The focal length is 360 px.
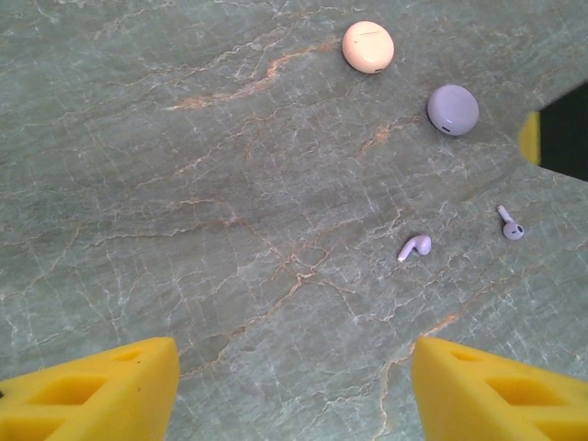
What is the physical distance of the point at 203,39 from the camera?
1.018 feet

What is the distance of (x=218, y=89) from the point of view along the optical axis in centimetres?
30.0

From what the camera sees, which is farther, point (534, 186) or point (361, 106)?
point (534, 186)

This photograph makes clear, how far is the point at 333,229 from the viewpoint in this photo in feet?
0.954

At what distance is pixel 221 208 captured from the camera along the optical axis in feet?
0.897

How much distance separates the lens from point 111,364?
0.073 m

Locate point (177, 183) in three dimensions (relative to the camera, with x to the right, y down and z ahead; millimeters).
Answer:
(-84, -28, 270)

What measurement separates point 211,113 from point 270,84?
2.36 inches

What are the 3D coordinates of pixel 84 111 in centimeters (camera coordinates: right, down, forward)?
(-15.4, -8.2, 26.8)

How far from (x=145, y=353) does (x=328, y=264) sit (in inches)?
8.33

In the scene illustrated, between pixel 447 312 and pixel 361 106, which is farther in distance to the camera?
pixel 361 106

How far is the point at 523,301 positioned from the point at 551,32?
13.25 inches

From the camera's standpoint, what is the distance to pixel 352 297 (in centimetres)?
27.9

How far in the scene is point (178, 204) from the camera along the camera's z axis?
266 mm

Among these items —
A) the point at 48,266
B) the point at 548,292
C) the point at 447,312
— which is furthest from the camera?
the point at 548,292

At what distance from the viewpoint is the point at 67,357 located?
22.3 cm

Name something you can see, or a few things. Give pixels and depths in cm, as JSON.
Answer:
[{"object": "bench", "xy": [138, 184], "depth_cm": 26.3}]

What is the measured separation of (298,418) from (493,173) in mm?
283
